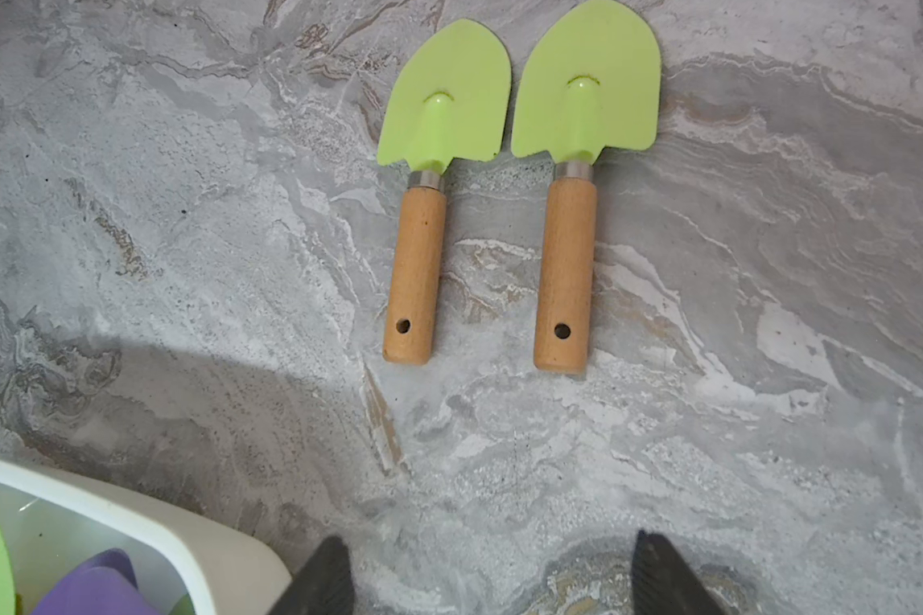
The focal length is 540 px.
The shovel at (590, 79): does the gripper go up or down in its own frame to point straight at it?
Up
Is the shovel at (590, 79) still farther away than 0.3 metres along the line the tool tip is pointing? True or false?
False
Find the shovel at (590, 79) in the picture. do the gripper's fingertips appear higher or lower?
Lower
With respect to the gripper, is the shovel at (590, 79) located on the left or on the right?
right
